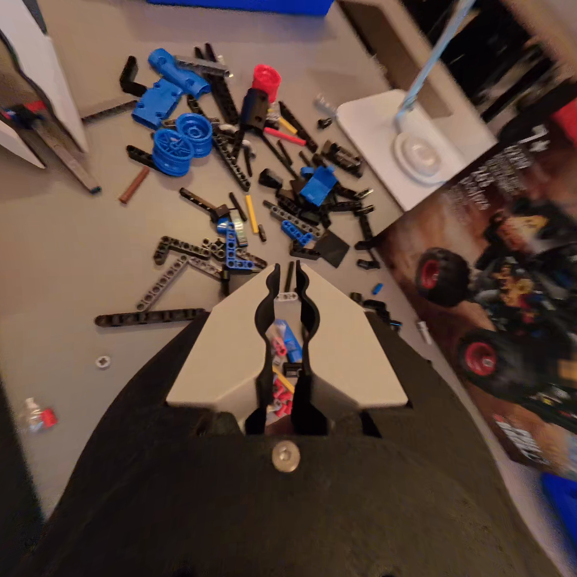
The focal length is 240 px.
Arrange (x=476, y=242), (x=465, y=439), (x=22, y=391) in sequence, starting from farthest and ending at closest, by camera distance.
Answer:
1. (x=476, y=242)
2. (x=22, y=391)
3. (x=465, y=439)

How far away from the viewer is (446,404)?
0.207ft

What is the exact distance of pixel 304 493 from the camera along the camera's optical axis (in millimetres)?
44

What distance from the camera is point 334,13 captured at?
386 millimetres

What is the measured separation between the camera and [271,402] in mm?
187

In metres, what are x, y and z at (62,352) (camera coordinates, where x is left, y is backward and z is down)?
(0.149, -0.160, 0.042)

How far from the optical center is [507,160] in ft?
0.50

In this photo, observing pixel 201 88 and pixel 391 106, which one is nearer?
pixel 201 88

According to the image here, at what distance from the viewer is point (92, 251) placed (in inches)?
7.15

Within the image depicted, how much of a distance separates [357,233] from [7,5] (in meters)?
0.28

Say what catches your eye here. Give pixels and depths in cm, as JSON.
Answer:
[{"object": "grey tabletop", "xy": [62, 249], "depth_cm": 17.6}, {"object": "red round hub", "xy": [266, 78], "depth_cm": 27.6}]

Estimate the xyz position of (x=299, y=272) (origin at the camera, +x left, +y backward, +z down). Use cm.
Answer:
(-0.6, -12.5, -0.8)

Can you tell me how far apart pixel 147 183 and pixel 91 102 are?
91mm

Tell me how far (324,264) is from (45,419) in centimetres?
23.0

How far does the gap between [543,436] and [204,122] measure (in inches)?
15.81

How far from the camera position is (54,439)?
5.77 inches

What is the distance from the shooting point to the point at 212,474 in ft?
0.15

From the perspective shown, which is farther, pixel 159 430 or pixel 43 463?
pixel 43 463
